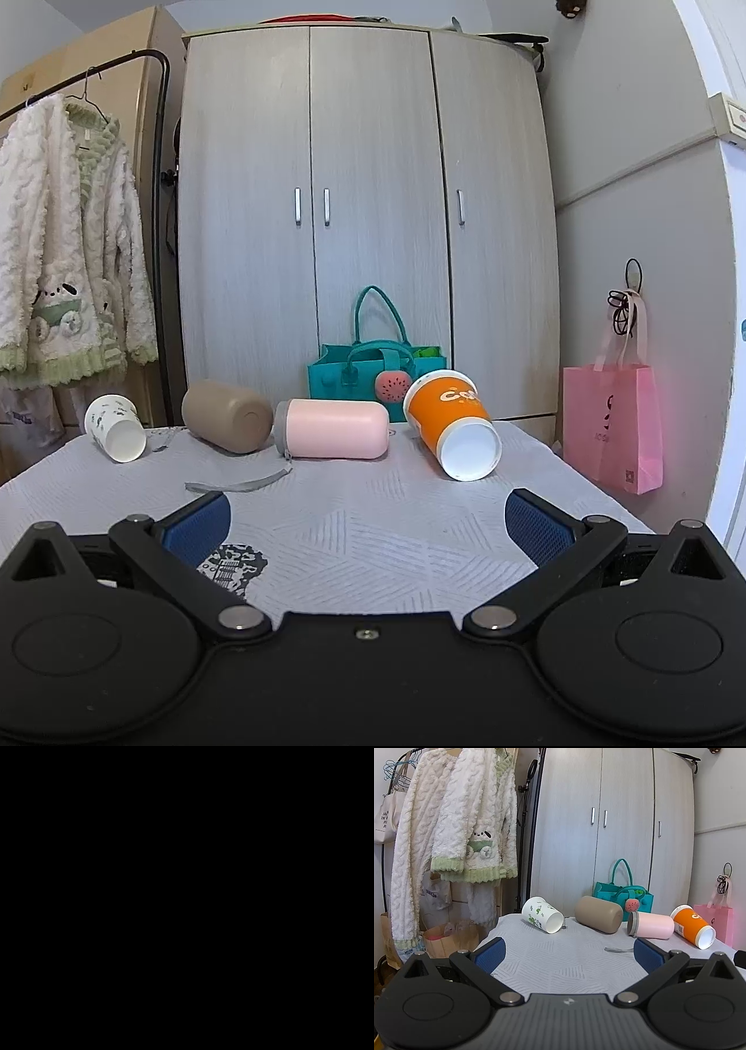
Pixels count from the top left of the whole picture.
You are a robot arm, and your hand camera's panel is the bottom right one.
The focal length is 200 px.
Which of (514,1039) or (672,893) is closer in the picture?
(514,1039)

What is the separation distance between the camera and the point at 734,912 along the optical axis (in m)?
0.727

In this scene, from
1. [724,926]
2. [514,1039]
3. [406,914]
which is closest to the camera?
[514,1039]

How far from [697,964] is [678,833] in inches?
50.85

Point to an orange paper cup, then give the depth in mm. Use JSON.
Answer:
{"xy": [694, 927], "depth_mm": 405}

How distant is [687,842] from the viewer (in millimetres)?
1089

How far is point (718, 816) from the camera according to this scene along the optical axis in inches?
33.18

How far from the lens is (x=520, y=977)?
0.261 meters

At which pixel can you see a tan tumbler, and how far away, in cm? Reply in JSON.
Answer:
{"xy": [599, 914], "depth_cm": 46.3}

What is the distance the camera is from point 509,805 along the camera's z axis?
2.871 feet

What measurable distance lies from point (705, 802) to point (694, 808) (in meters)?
0.135

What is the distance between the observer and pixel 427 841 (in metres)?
0.694

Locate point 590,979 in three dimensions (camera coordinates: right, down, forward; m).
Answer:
(0.043, 0.117, 0.272)

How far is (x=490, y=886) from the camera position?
1.019 meters

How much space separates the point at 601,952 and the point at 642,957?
0.246m

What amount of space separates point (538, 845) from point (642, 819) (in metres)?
0.622

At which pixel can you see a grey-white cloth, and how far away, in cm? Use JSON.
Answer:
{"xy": [565, 963], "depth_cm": 31.6}

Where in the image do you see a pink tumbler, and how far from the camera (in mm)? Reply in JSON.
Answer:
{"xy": [652, 926], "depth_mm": 435}

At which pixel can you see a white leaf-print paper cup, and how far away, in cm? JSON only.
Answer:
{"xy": [542, 914], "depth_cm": 43.3}

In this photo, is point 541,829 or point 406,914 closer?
point 406,914

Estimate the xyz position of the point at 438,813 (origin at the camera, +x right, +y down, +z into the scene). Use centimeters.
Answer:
(-53.3, -36.7, 69.3)

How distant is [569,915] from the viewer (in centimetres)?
110.4
